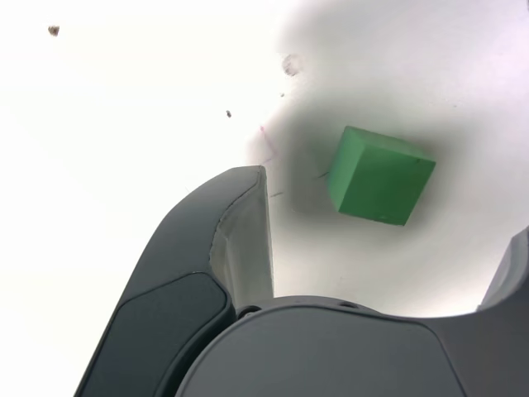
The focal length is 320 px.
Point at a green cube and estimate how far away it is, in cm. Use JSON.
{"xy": [378, 174], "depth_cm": 16.4}
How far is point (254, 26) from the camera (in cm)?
16.9
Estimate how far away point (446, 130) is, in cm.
19.3
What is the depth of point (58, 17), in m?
0.166
